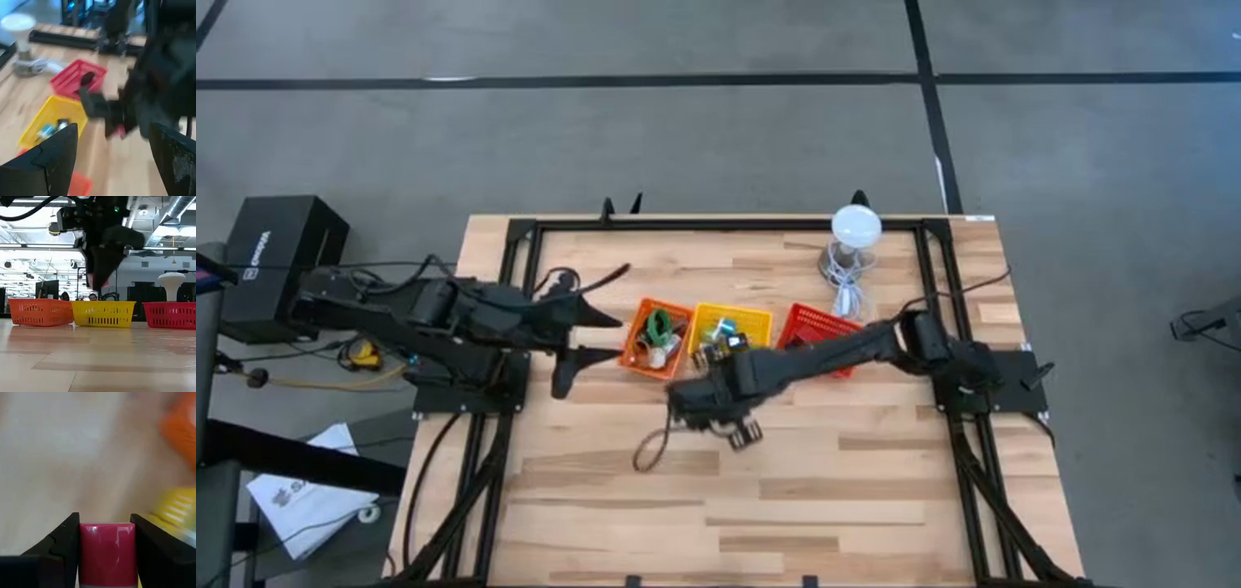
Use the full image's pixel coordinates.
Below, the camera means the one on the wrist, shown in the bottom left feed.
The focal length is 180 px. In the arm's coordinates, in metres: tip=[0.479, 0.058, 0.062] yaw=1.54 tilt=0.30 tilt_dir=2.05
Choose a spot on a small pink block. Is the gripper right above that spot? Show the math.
Small pink block: pixel (107, 551)
Where the gripper would land: (105, 520)
Gap right in the image ≈ -0.009 m
Gap up in the image ≈ -0.004 m
Image right, in the arm's axes = (cos(yaw), sin(yaw)) = (cos(1.54), sin(1.54)) = (0.031, 1.000)
Image up, in the arm's axes = (-sin(yaw), cos(yaw)) = (-1.000, 0.031)
Move = gap right × image right + gap up × image up = -0.009 × (0.031, 1.000) + (-0.004) × (-1.000, 0.031) = (0.004, -0.009) m
Goal = tip + move = (0.479, 0.058) + (0.004, -0.009) = (0.483, 0.049) m
Distance to move = √(0.004² + (-0.009)²) = 0.010 m
Lined up (within 0.02 m)? 0.010 < 0.02, so yes
